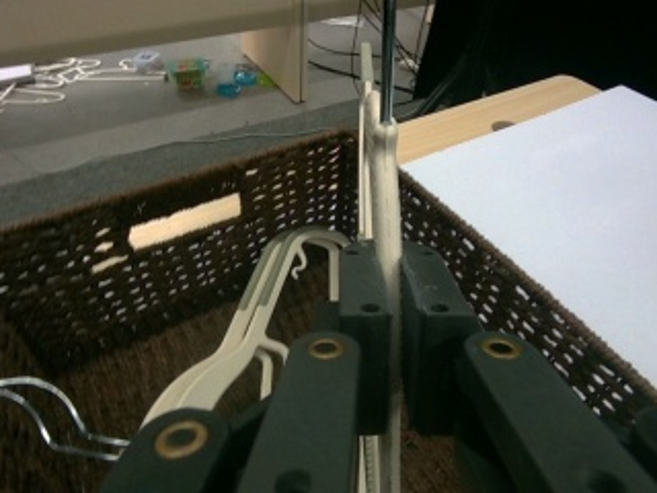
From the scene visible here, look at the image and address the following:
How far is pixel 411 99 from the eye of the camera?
1.806 metres

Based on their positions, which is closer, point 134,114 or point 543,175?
point 543,175

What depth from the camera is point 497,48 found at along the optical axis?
1.472 meters

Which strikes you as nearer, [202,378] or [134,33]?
[202,378]

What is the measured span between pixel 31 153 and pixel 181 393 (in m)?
1.704

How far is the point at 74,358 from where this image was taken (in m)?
0.326

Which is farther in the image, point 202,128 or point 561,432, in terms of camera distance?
point 202,128

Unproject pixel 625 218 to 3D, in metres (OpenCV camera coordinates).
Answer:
(0.323, -0.030, 0.467)

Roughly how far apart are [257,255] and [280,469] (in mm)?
333

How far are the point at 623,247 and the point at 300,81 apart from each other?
1.589 metres

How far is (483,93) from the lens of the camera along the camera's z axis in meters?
1.585

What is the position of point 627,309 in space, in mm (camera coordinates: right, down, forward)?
(267, 56, 383)

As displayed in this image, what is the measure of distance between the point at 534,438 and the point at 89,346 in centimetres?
34.6

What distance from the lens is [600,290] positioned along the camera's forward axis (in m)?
0.396

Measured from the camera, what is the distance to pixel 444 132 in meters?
0.605

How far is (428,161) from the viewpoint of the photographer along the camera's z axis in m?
0.522

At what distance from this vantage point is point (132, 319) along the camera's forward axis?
34.5 centimetres
